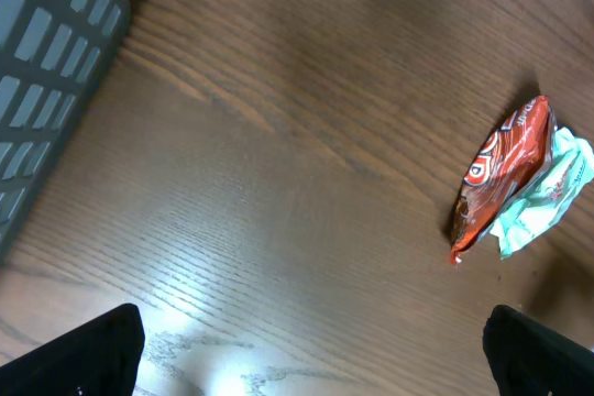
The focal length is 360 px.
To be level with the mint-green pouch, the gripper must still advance 19.5 centimetres.
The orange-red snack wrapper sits 28.6 centimetres from the gripper's fingertips.
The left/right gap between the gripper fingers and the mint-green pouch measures 18.6 centimetres to the right.
